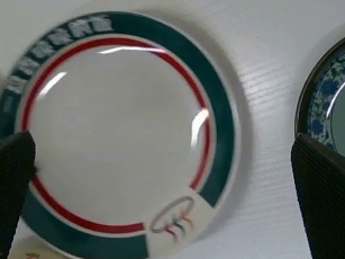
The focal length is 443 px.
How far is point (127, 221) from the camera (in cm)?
38.4
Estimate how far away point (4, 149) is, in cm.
12.7
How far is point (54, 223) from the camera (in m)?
0.404
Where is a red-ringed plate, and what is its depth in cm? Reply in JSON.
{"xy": [114, 135], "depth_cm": 39.0}
